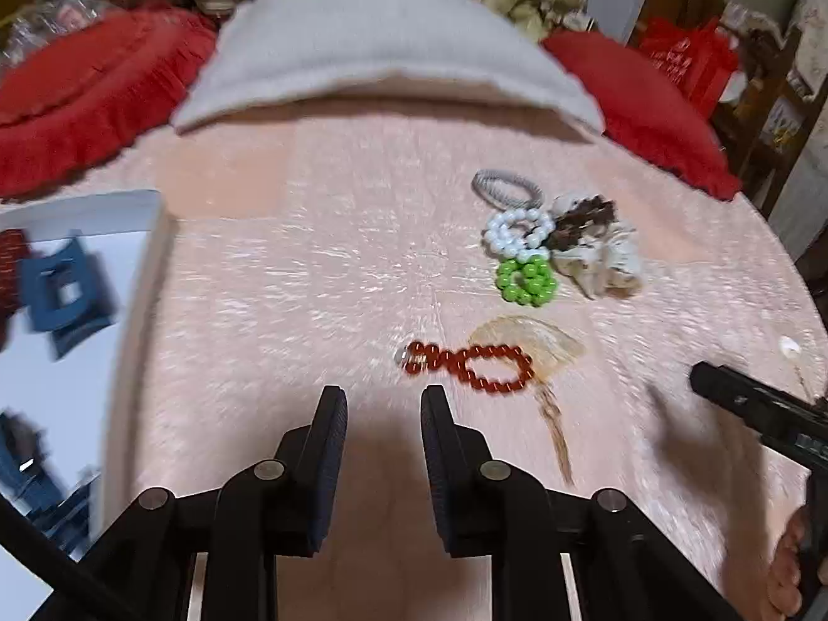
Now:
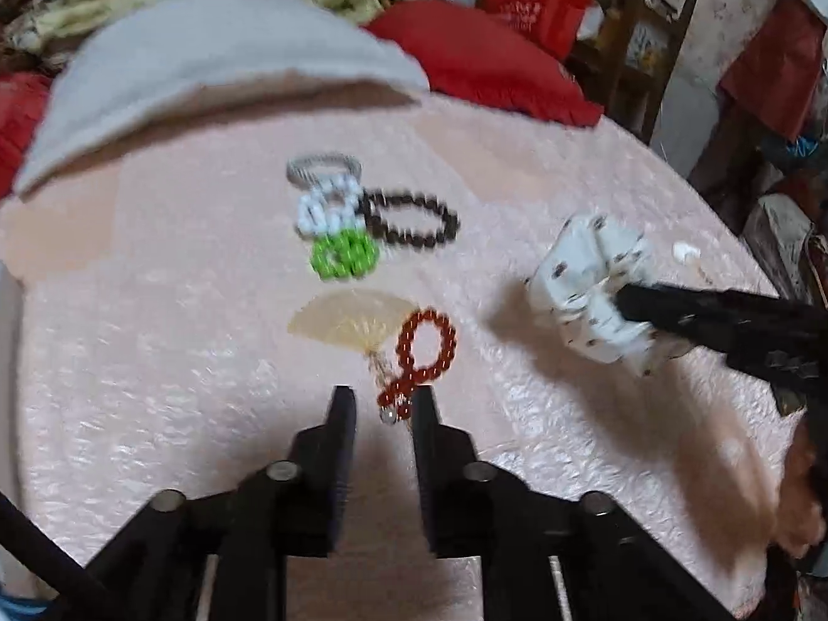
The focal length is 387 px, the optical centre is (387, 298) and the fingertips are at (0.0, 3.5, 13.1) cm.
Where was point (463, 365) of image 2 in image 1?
[611, 413]
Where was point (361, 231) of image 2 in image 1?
[545, 263]
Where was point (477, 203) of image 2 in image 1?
[638, 258]
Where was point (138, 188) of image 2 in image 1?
[315, 156]
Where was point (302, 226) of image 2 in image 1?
[493, 243]
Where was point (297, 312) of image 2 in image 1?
[478, 326]
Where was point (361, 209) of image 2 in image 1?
[547, 242]
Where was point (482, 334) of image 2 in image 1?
[632, 388]
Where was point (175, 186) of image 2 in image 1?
[357, 165]
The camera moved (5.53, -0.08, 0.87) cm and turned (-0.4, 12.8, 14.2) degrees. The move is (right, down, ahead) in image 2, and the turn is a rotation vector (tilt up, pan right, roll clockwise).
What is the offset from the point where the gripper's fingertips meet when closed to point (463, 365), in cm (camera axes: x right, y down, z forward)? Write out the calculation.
Same point in image 1: (611, 413)
Lens distortion: too large to triangulate
Depth: about 21.0 cm
Right of the camera = (x - centre x) * depth / focal length = (463 - 387) * 21.0 / 387 = 4.1 cm
Down from the camera = (y - centre y) * depth / focal length = (365 - 298) * 21.0 / 387 = 3.6 cm
Offset = (right, down, depth) - fingertips = (4.1, 3.6, 21.0) - (0.0, 3.5, 13.1) = (4.1, 0.1, 7.9) cm
Between the fingers? no
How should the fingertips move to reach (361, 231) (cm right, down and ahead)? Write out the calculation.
Same point in image 1: (545, 263)
Lens distortion: too large to triangulate
Depth: about 24.4 cm
Right of the camera = (x - centre x) * depth / focal length = (361 - 387) * 24.4 / 387 = -1.6 cm
Down from the camera = (y - centre y) * depth / focal length = (231 - 298) * 24.4 / 387 = -4.2 cm
Offset = (right, down, depth) - fingertips = (-1.6, -4.2, 24.4) - (0.0, 3.5, 13.1) = (-1.6, -7.7, 11.3) cm
Between the fingers? no
